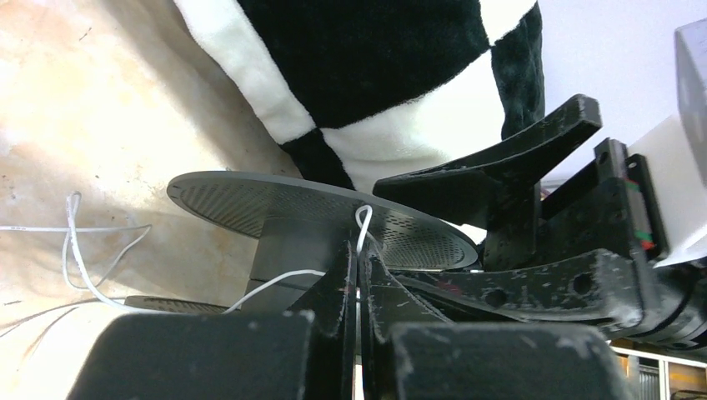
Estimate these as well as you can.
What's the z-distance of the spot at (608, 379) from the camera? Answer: 0.029 meters
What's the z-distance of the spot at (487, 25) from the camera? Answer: 0.249 meters
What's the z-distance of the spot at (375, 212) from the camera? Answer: 0.174 meters
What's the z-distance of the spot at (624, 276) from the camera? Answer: 0.116 meters
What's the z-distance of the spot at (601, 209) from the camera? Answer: 0.142 meters
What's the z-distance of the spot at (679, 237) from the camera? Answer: 0.123 meters
